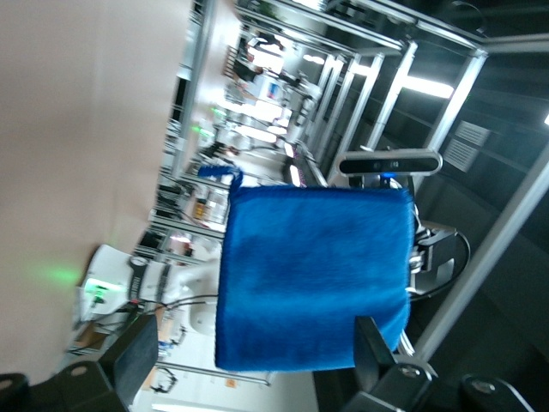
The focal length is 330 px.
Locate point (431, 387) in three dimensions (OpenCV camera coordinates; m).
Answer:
(0.047, 0.053, 0.099)

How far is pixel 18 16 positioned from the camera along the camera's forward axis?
0.411 meters

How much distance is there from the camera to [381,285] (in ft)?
0.644

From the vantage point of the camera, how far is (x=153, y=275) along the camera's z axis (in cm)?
95.9

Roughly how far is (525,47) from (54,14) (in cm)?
126.2

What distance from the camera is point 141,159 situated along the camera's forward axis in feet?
3.850

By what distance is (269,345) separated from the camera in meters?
0.191

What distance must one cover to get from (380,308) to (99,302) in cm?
94.5

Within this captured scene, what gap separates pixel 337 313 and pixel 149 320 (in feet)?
0.342

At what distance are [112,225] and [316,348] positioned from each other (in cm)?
99.4

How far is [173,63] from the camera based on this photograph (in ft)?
4.197

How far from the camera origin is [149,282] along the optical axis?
949 millimetres

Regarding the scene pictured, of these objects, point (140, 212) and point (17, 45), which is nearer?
point (17, 45)

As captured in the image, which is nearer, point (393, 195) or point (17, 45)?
point (393, 195)

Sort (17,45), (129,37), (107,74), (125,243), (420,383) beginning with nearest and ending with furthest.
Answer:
1. (420,383)
2. (17,45)
3. (107,74)
4. (129,37)
5. (125,243)

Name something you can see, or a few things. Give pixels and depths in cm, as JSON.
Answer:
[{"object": "towel", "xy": [312, 274], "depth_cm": 18.9}]

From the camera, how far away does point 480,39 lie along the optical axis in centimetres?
126.9

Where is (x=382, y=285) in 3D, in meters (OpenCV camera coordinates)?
(0.062, 0.045, 0.196)
